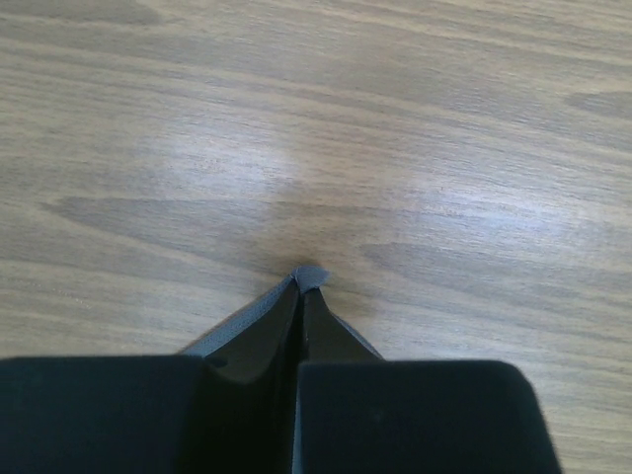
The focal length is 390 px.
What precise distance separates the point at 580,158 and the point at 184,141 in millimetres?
146

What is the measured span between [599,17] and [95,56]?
0.17 meters

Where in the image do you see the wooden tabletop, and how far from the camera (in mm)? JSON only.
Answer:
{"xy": [395, 128], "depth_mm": 140}

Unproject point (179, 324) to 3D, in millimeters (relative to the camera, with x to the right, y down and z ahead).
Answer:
(-56, 33, 156)

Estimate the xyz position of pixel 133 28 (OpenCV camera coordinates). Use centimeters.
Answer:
(-6.4, -7.4, 13.2)

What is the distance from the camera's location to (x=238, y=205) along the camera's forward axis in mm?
145

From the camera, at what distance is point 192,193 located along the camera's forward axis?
0.14 metres

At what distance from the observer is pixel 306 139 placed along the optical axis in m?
0.14

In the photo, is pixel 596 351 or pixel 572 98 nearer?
pixel 572 98

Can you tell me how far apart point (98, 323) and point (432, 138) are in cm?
14.9

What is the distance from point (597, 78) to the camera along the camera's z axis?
13.6cm

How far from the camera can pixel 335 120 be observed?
139 millimetres

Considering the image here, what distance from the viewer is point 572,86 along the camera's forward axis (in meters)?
0.14

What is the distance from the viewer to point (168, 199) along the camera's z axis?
14.5 cm

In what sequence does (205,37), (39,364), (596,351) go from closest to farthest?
(39,364)
(205,37)
(596,351)

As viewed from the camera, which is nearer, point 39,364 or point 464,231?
point 39,364

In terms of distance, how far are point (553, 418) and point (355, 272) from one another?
110 mm

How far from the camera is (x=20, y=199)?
0.14m
